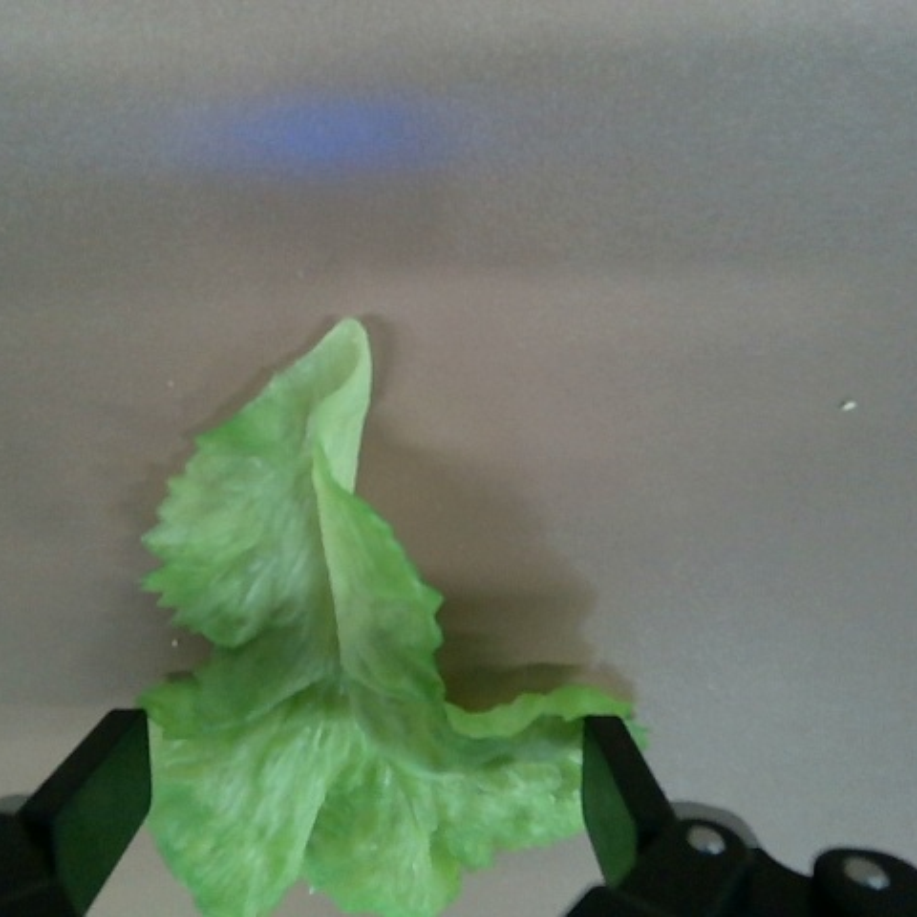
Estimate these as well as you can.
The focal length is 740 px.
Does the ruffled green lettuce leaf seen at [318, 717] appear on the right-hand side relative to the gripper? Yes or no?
no

